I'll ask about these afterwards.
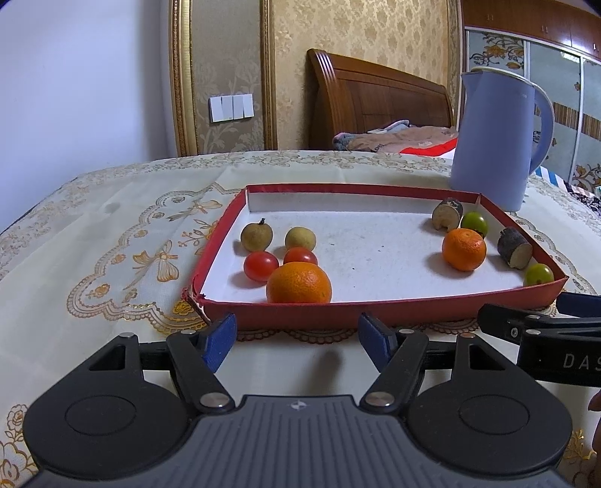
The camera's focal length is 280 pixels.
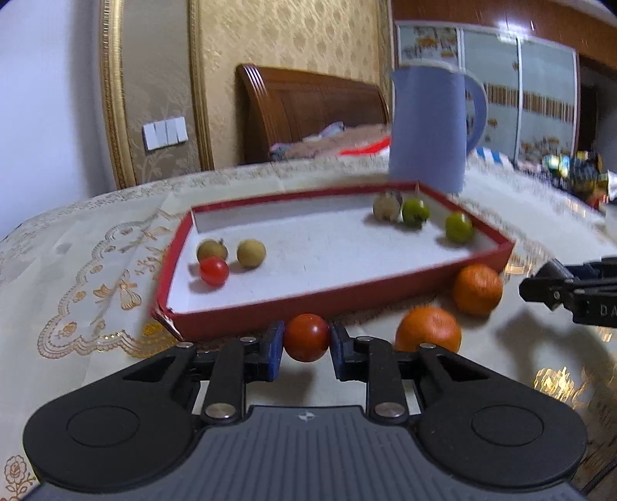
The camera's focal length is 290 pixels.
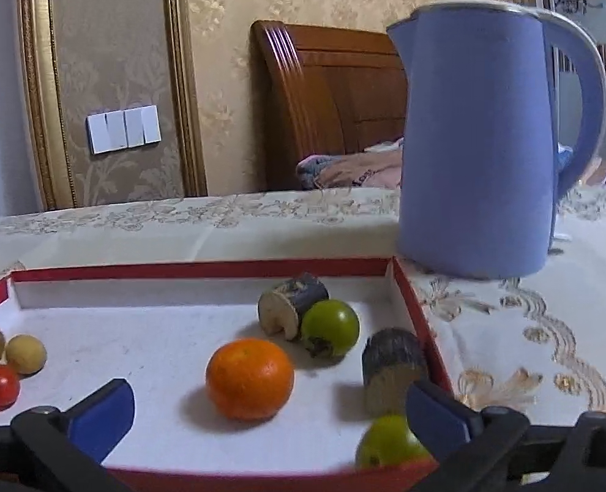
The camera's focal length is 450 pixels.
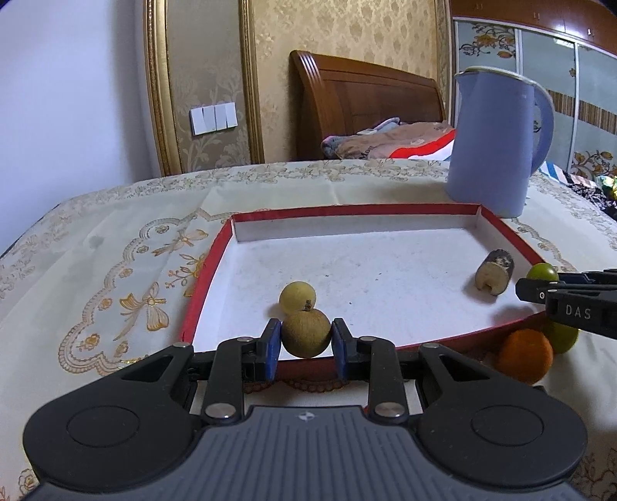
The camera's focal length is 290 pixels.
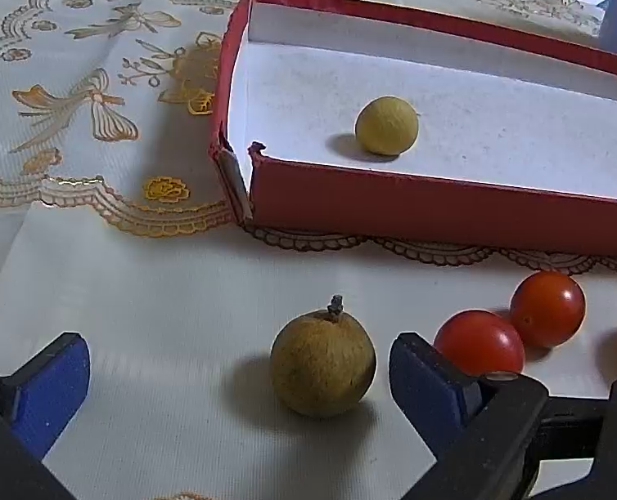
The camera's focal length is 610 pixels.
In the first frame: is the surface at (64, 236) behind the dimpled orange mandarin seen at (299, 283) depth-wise Yes.
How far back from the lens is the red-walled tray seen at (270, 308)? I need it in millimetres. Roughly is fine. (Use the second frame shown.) Looks like 185 mm.
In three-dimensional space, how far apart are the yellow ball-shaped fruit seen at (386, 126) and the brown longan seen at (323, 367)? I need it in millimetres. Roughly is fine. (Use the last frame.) ~144 mm
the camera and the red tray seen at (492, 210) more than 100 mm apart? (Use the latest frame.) Yes.
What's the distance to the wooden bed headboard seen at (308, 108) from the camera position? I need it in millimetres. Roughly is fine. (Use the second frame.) It's roughly 1422 mm from the lens.
